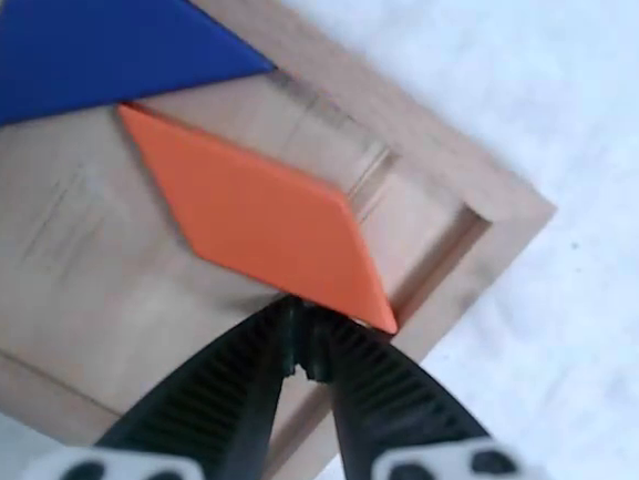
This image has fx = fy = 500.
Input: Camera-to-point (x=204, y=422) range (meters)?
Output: ~0.087 metres.
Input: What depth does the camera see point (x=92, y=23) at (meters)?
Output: ~0.098 metres.
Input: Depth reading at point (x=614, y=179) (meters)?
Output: ~0.108 metres.
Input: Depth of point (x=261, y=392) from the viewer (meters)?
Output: ~0.098 metres.
